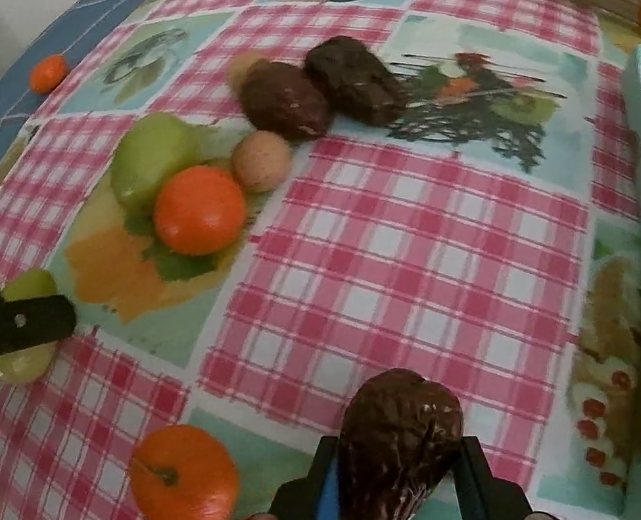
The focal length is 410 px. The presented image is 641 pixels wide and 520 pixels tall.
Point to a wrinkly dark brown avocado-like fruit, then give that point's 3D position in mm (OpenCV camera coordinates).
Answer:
(397, 458), at (18, 49, 89)

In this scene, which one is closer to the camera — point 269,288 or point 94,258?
point 269,288

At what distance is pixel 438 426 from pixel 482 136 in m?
0.14

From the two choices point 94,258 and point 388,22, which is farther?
point 388,22

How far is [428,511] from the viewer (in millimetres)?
105

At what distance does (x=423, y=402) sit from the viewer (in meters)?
0.10

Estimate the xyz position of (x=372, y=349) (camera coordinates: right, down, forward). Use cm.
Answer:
(1.8, 3.0, 13.4)

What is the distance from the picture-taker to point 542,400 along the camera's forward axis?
0.11 meters

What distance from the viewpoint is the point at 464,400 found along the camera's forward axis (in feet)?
0.39

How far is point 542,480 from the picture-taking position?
10.2 centimetres

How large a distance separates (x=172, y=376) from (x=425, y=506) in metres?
0.10

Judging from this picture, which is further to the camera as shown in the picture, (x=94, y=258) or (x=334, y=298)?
(x=94, y=258)

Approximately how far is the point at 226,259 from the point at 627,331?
160mm

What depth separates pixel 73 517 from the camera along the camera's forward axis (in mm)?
120

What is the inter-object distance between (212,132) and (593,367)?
0.20 meters

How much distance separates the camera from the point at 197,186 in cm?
14.7

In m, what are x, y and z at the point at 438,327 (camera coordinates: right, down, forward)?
(0.041, 0.023, 0.133)

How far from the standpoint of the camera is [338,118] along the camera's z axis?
0.19 meters
